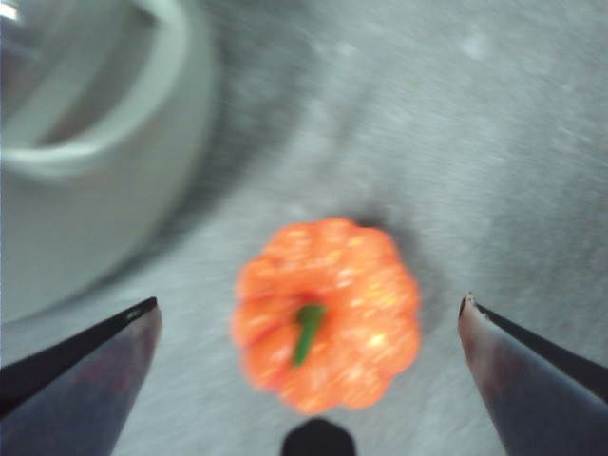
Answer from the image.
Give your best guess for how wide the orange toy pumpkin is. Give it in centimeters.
7.6cm

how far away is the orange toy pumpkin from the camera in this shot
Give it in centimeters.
16.9cm

